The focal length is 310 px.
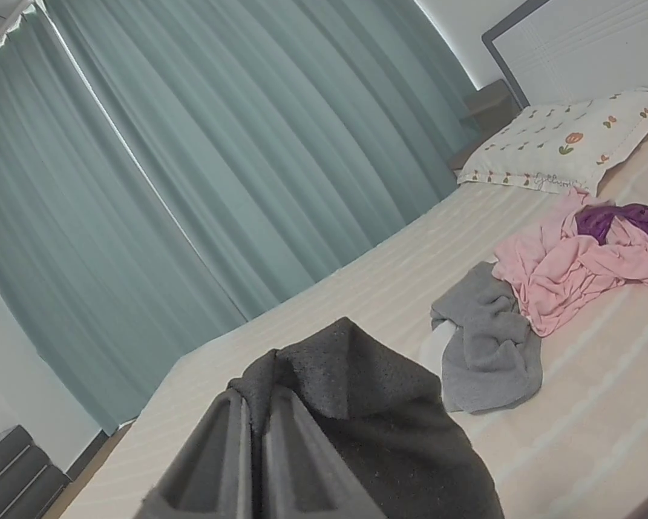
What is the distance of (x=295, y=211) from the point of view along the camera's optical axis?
1.537 meters

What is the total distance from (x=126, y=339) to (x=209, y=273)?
781 mm

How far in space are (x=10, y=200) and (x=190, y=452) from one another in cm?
245.0

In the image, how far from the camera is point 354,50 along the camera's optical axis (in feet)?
4.493

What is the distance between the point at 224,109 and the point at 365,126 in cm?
70.0

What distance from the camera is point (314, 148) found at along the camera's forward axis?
1468 millimetres

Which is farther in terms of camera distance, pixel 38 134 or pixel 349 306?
pixel 38 134

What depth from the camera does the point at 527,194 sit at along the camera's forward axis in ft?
2.701

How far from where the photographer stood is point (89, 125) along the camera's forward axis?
52.12 inches

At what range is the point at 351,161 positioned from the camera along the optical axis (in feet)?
4.915

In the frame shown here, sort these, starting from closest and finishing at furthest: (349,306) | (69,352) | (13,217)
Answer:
(349,306)
(13,217)
(69,352)

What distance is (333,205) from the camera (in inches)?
60.68

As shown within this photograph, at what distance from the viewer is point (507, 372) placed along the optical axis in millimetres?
395

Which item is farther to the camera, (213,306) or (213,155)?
(213,306)

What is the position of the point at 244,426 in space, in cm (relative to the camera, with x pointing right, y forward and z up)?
(-1.8, 7.1, -4.1)

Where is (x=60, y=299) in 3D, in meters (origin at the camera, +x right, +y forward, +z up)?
(-1.706, 1.594, -0.309)

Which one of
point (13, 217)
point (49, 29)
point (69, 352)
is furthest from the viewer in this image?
point (69, 352)

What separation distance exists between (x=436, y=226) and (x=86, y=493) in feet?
4.474

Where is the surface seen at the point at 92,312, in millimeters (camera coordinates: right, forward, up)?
(-1445, 1640, -373)

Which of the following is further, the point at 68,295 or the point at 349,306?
the point at 68,295

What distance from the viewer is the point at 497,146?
3.391ft

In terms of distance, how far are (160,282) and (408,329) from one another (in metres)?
1.437

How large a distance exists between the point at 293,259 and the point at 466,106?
3.948 ft
